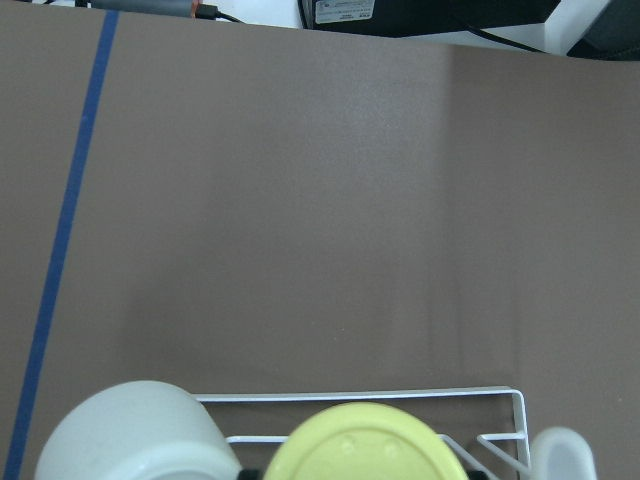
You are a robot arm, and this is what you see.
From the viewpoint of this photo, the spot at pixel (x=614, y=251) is 31 centimetres away.
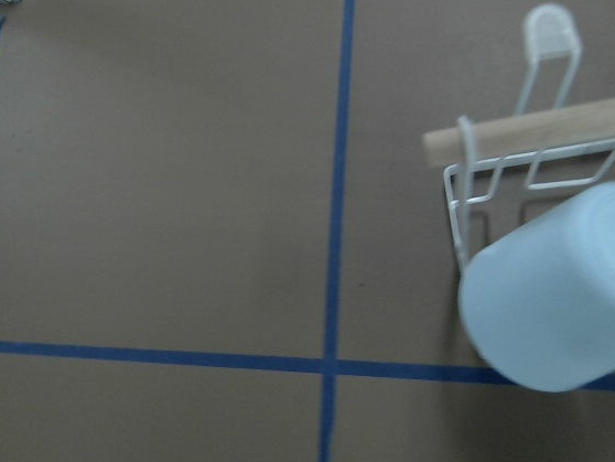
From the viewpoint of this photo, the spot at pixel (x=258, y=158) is 42 centimetres away.
